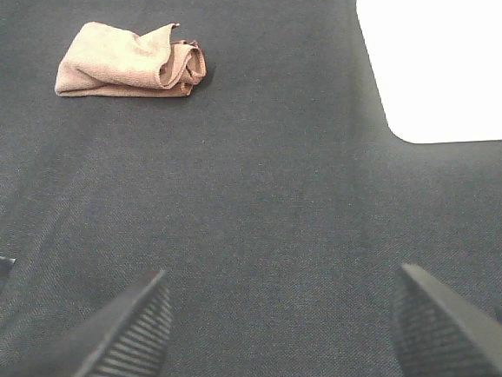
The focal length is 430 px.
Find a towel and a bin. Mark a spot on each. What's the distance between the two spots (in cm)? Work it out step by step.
Towel: pixel (130, 60), depth ~ 51.8 cm
Bin: pixel (460, 62), depth ~ 49.2 cm
Offset in the image plane ~ 37.9 cm
Depth offset = 51.8 - 49.2 = 2.6 cm
Straight-line distance = sqrt(offset in the image plane**2 + depth offset**2) = sqrt(37.9**2 + 2.6**2) = 38.0 cm
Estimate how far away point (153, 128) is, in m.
0.514
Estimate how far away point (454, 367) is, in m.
0.085
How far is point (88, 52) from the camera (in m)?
0.528
